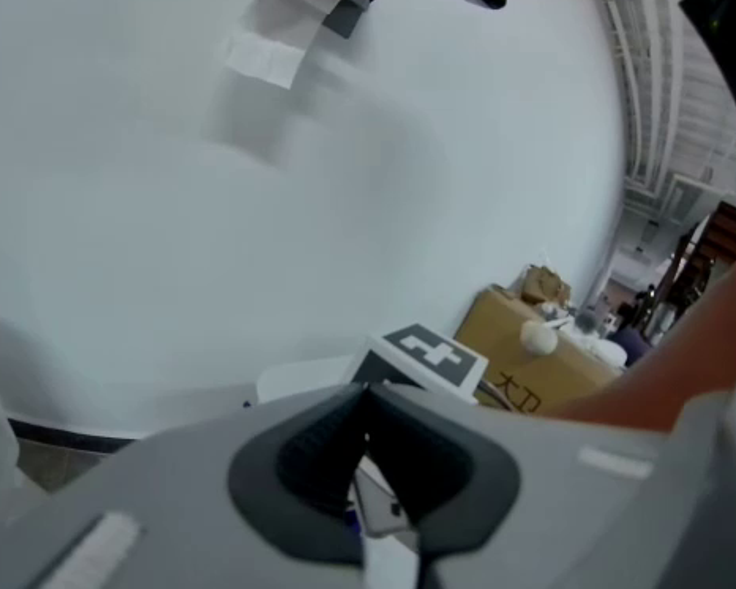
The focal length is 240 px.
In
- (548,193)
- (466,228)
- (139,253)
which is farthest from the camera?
(548,193)

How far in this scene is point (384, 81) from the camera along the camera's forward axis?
32.0cm

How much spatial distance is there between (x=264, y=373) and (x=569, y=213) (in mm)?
1615

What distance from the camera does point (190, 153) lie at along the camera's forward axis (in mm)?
248

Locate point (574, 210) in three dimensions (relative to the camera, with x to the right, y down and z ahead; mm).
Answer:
(1247, -466, 1110)

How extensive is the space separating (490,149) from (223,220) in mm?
661

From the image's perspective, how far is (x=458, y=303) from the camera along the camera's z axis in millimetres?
808

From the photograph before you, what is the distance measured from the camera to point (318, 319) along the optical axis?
52.1cm

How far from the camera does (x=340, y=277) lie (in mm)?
493

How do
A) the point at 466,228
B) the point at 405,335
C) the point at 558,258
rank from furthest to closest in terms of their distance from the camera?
1. the point at 558,258
2. the point at 466,228
3. the point at 405,335

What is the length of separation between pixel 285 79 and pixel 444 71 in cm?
36.2

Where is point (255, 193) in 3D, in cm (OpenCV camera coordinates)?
(-17.7, -15.6, 32.5)

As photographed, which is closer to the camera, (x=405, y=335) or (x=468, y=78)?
(x=405, y=335)

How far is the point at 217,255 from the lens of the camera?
1.124ft

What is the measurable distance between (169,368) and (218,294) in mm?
206

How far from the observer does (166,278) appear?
1.027 feet

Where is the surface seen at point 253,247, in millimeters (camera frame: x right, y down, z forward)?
(-194, -77, 368)

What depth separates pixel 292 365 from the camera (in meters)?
0.370

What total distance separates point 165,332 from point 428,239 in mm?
605

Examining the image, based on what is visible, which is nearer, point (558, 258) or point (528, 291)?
point (528, 291)

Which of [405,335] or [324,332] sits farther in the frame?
[324,332]

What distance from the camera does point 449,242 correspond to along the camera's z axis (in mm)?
621

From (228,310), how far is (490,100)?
779 mm
